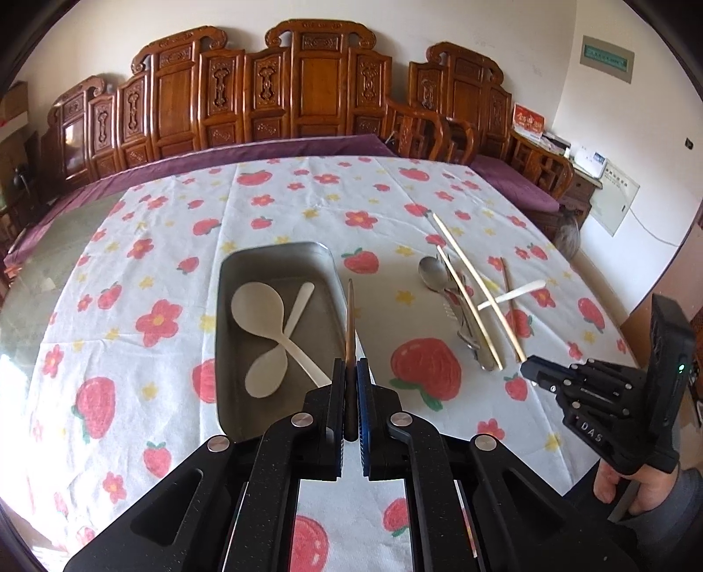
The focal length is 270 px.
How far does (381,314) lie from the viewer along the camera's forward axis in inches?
12.24

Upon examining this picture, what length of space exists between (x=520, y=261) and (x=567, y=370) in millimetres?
305

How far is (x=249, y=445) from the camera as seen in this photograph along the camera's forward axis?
68mm

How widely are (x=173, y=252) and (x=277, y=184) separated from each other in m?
0.26

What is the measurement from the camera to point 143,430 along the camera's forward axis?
0.603 feet

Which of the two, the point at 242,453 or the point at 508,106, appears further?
the point at 508,106

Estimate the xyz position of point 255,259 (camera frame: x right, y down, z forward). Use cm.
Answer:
(-10.8, -4.5, 29.1)

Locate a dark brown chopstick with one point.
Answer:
(349, 321)

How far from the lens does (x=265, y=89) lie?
0.91 meters

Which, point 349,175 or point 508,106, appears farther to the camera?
point 508,106

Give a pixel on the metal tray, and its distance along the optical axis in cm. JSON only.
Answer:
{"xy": [229, 282], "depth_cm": 27.2}

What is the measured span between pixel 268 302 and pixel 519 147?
1660 mm

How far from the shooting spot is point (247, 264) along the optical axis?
28.9 centimetres

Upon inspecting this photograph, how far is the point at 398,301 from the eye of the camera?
0.33 meters

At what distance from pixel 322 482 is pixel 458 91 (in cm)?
166.8

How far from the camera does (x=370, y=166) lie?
61.2cm

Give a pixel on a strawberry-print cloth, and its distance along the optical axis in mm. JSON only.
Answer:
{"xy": [286, 194], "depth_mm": 477}

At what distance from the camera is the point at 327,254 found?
0.29m

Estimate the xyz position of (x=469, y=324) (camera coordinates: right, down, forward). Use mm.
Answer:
(145, 30, 307)

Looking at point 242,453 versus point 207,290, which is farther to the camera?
point 207,290
